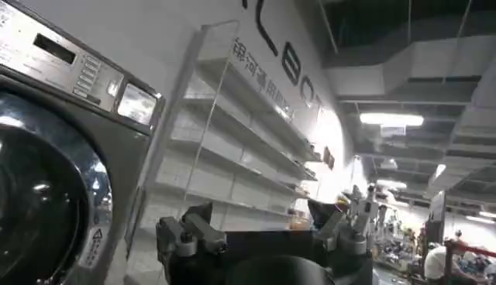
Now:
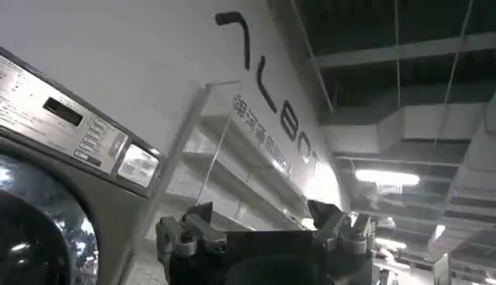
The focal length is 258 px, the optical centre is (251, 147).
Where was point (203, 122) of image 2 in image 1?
[201, 67]
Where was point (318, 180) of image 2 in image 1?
[321, 124]
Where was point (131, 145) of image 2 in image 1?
[128, 84]
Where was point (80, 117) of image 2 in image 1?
[73, 54]
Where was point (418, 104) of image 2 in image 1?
[428, 40]
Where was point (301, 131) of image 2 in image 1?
[303, 74]
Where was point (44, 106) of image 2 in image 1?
[34, 42]
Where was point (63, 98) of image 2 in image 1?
[52, 35]
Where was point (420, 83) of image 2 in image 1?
[433, 15]
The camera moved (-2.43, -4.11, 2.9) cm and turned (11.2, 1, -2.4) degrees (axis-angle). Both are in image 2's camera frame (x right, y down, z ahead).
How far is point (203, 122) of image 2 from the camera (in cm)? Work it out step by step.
In image 1: (201, 67)
Lens distortion: small
Corrected for the turn = (201, 67) rotated by (-11.2, -1, 2.4) degrees = (201, 118)
Shift in y = 118 − 122 = -4 px, too small to triangulate
Depth by eye ≈ 200.1 cm
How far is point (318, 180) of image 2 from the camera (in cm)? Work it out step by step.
In image 1: (321, 124)
Lens distortion: small
Corrected for the turn = (321, 124) rotated by (-11.2, -1, 2.4) degrees = (316, 177)
Shift in y = 177 − 180 = -3 px, too small to triangulate
Depth by eye ≈ 522.3 cm
